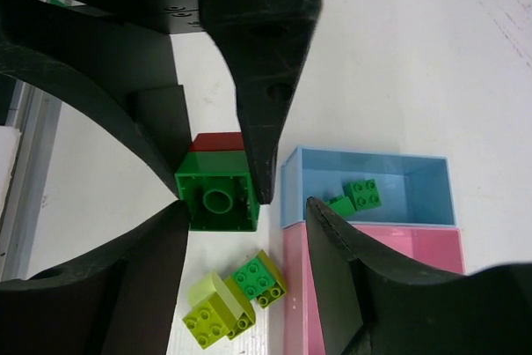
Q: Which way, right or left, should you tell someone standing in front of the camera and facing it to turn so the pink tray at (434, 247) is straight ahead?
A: left
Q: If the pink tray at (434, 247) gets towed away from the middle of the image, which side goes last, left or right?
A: left
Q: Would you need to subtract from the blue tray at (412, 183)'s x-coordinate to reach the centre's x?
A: yes
